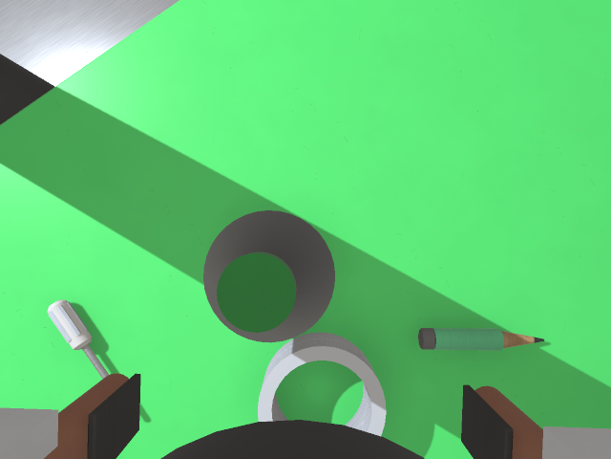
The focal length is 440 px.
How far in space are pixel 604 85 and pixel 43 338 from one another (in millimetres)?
535

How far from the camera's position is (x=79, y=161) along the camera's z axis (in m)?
0.39

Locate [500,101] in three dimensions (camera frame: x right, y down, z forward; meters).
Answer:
(0.170, -0.111, 0.388)

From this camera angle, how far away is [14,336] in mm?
383

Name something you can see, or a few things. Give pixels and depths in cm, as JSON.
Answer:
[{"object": "screwdriver", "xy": [74, 331], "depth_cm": 36.6}, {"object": "bottle", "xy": [266, 279], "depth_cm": 16.8}, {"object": "marker", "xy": [471, 338], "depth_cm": 36.8}]

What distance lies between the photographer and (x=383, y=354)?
0.39 metres

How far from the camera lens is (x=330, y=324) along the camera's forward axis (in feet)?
1.26

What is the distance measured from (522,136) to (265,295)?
1.043 feet

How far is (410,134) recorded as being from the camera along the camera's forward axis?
1.269 feet

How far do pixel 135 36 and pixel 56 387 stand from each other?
0.31 metres

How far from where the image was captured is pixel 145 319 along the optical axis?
38.4 centimetres

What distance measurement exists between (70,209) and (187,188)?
0.10 meters

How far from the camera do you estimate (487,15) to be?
388mm

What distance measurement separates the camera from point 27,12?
118.3cm

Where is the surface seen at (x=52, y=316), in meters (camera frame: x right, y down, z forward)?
(-0.209, 0.072, 0.366)
